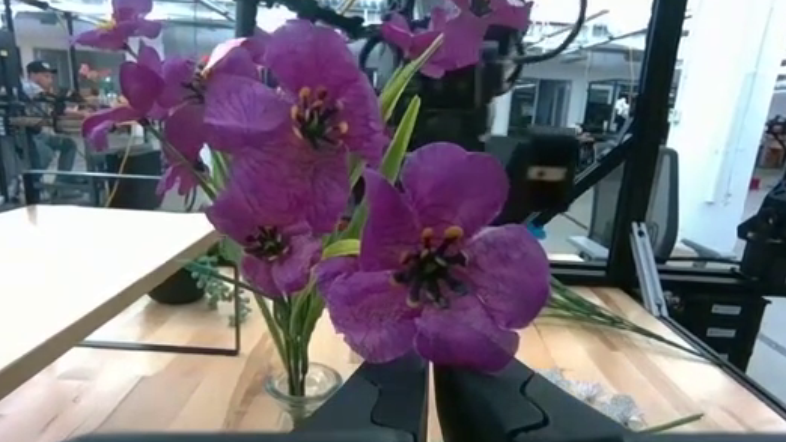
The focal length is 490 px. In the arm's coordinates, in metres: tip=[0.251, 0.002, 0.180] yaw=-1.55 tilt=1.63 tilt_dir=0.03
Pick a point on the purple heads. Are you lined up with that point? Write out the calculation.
Purple heads: pixel (431, 272)
Spot straight below the gripper: below the image
Error right in the image ≈ -0.002 m
Error up in the image ≈ -0.015 m (measured parallel to the ground, though from here the point appears above the landing spot)
Image right, in the arm's axes = (cos(yaw), sin(yaw)) = (cos(-1.55), sin(-1.55)) = (0.021, -1.000)
Image up, in the arm's axes = (-sin(yaw), cos(yaw)) = (1.000, 0.021)
Move = error right * image right + error up * image up = -0.002 * (0.021, -1.000) + (-0.015) * (1.000, 0.021) = (-0.015, 0.002) m
New position = tip + move = (0.251, 0.002) + (-0.015, 0.002) = (0.236, 0.004) m
Distance to move = sqrt((-0.015)^2 + 0.002^2) = 0.015 m
Lined up (within 0.02 m)? 0.015 < 0.02, so yes
